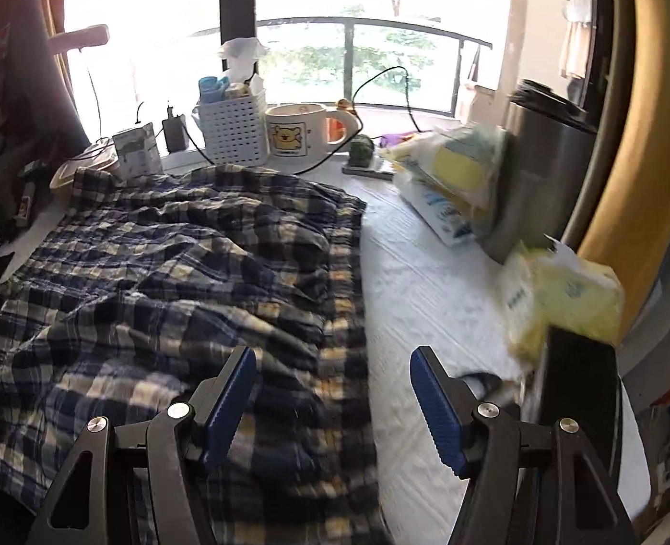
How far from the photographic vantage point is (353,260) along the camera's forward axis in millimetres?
228

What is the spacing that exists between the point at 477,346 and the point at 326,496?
14.3 cm

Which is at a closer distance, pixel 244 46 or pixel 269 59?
pixel 244 46

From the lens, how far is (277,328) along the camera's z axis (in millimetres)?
176

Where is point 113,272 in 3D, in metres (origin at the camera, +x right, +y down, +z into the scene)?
(-0.223, 0.000, 0.236)

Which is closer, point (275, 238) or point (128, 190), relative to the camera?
point (275, 238)

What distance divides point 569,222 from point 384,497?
24.3 cm

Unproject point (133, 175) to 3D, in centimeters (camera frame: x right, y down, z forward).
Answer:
(-31.6, -15.2, 36.7)

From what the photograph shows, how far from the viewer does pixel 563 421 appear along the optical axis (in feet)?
0.20

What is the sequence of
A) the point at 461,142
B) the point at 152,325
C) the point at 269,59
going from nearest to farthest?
the point at 152,325, the point at 461,142, the point at 269,59

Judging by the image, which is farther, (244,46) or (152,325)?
(244,46)

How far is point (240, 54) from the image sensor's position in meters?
0.37

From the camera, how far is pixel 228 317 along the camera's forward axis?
0.553 feet

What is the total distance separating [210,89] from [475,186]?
1.153ft

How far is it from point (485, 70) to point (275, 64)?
1395 mm

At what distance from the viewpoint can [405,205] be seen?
32.6cm

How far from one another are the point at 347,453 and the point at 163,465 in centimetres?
9.9

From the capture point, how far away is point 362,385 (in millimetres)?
155

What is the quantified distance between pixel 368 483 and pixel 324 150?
0.41 metres

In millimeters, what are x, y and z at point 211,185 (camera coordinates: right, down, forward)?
(-148, -105, 323)

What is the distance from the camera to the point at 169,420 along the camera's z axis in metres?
0.07

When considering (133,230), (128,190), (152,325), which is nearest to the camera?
(152,325)

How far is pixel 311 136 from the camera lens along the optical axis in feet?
1.28
